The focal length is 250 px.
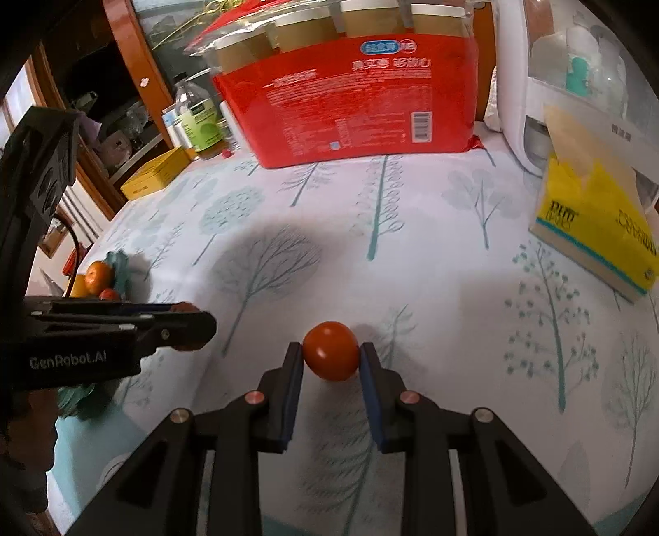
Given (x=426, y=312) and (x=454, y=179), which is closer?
(x=426, y=312)

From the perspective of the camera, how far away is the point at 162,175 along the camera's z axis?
15.34 inches

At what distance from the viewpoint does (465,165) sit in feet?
0.744

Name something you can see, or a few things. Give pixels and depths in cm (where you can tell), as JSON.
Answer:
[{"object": "yellow tissue pack", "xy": [593, 223]}, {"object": "little red tomato", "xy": [330, 351], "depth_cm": 11.0}]

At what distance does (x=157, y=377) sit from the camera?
6.28 inches

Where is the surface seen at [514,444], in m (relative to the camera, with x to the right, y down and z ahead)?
(0.054, 0.047, 0.047)

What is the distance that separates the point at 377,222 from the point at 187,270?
0.188m

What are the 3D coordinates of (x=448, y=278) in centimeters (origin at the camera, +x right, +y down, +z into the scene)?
(7.9, -0.4, 15.6)

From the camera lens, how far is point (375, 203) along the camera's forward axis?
215 millimetres

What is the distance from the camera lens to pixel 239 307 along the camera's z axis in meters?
0.181

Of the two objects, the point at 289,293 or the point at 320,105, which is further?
the point at 320,105

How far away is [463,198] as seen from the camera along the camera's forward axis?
19.7cm

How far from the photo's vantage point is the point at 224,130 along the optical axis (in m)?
0.375

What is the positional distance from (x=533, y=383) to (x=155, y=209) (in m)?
0.528

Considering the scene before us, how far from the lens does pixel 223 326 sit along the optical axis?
0.571 ft

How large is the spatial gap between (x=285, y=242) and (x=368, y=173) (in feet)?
0.390

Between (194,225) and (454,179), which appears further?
(194,225)

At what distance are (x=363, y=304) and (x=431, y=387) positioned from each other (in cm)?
6.7
